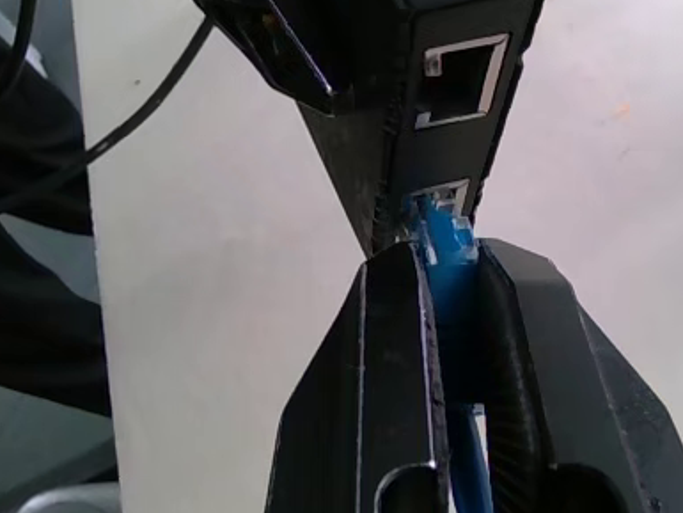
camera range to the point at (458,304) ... 9 centimeters.
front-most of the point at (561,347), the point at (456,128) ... The point at (561,347).
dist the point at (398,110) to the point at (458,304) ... 3 centimeters.
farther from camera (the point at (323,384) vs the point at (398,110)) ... The point at (398,110).
